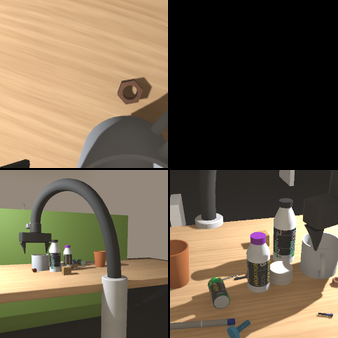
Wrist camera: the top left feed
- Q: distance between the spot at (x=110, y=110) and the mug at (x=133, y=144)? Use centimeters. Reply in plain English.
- Going straight from the spot at (x=110, y=110) to the mug at (x=133, y=144) covers 6.4 centimeters.
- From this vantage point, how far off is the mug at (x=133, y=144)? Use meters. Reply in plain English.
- The mug at (x=133, y=144) sits 0.157 meters from the camera.
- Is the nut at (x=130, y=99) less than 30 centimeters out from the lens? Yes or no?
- yes
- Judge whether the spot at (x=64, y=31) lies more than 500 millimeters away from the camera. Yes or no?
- no
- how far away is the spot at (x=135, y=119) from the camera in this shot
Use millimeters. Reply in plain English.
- The spot at (x=135, y=119) sits 207 millimeters from the camera.
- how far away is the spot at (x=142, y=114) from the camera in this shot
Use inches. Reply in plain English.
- The camera sees the spot at (x=142, y=114) at a depth of 8.4 inches.
